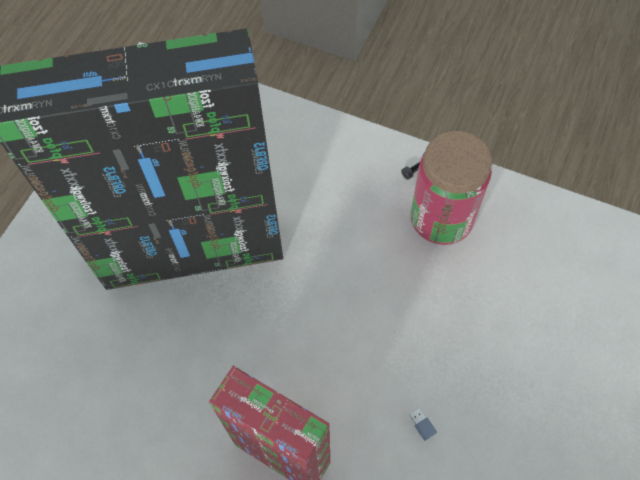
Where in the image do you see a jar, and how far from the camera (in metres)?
(450,187), 0.722 metres

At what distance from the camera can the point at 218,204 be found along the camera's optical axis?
69.5cm

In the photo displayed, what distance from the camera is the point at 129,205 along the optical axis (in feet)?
2.192

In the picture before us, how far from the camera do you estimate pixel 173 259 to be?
778 millimetres

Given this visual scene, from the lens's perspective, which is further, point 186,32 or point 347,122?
point 186,32

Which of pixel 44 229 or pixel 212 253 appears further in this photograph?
pixel 44 229

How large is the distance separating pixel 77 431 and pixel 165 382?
9.9 cm

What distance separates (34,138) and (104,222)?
14.2 centimetres

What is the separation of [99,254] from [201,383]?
0.557 feet

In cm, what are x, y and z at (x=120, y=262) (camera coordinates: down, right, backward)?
(2.3, -20.8, -76.2)

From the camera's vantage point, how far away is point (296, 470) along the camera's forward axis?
2.060ft

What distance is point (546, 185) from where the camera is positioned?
86.6 cm

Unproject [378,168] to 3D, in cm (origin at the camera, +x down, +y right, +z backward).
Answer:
(-8.6, 7.1, -88.1)

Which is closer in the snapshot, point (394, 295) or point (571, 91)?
point (394, 295)

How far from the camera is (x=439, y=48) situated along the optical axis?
2027 mm

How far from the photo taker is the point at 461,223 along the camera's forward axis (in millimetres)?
784

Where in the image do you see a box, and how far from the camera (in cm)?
(272, 427), 56.9 cm

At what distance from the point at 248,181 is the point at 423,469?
0.331 m

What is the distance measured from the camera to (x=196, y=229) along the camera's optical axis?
2.395 ft
